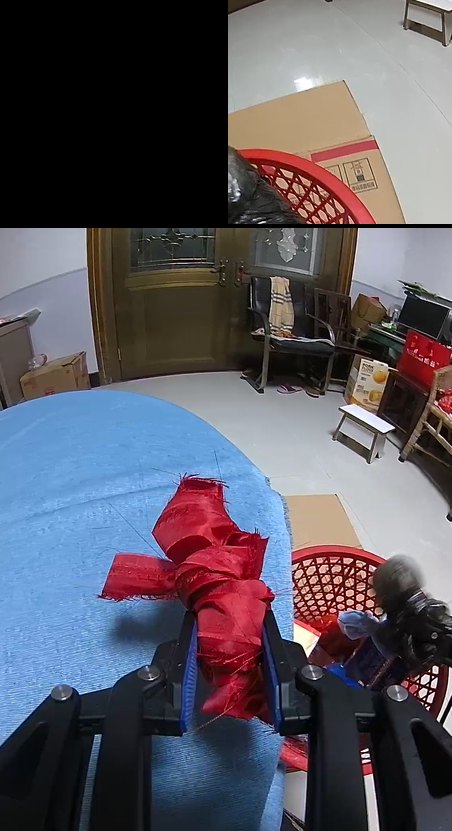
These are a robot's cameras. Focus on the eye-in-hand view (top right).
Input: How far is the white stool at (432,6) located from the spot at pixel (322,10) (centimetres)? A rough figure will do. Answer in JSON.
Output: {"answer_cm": 87}
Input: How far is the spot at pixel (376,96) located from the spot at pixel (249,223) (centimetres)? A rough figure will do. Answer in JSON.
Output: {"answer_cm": 104}
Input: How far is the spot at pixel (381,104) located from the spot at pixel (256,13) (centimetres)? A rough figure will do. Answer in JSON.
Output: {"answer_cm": 158}
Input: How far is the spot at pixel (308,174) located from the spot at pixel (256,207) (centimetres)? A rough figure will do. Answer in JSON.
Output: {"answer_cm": 9}
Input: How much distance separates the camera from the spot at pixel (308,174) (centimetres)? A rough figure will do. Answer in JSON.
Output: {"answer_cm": 19}
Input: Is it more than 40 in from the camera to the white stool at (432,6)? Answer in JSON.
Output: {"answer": true}
